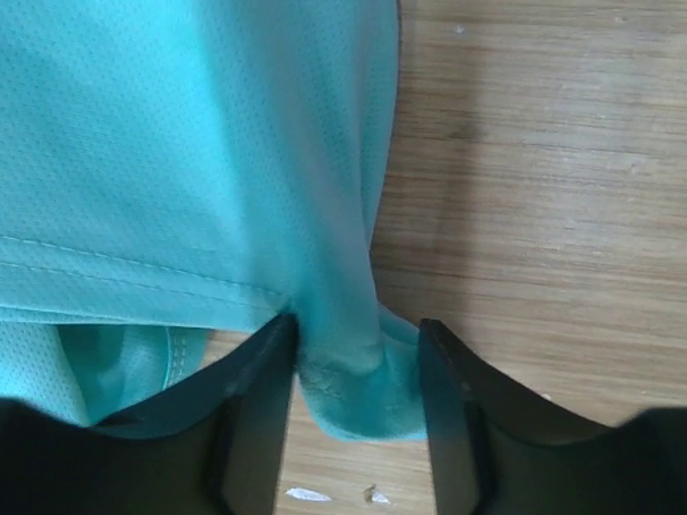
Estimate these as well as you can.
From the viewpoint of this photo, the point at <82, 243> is 13cm away.
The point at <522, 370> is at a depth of 16cm.
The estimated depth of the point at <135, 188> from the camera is 13cm.
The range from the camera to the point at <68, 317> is 13cm.
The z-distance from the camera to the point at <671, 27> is 11cm.
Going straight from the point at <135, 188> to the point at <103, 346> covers 5cm.
